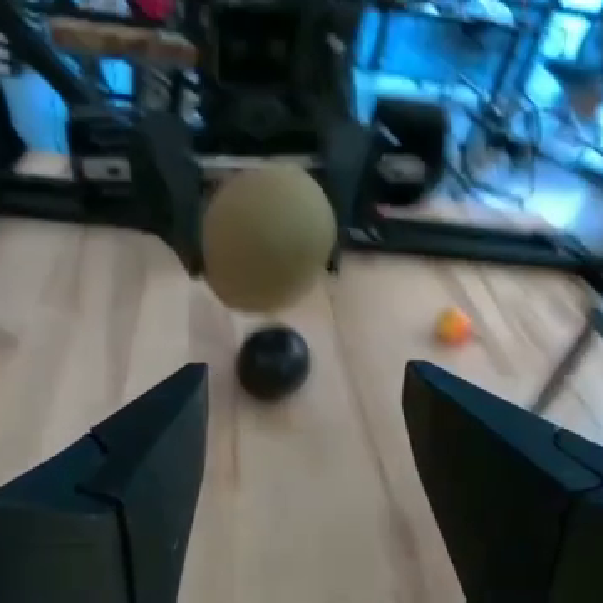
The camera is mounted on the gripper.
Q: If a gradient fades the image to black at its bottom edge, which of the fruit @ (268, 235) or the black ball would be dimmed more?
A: the black ball
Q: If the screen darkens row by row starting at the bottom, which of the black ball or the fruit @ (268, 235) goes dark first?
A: the black ball
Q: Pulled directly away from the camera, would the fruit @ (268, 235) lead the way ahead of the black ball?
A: no
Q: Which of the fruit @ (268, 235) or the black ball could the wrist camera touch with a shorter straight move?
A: the fruit
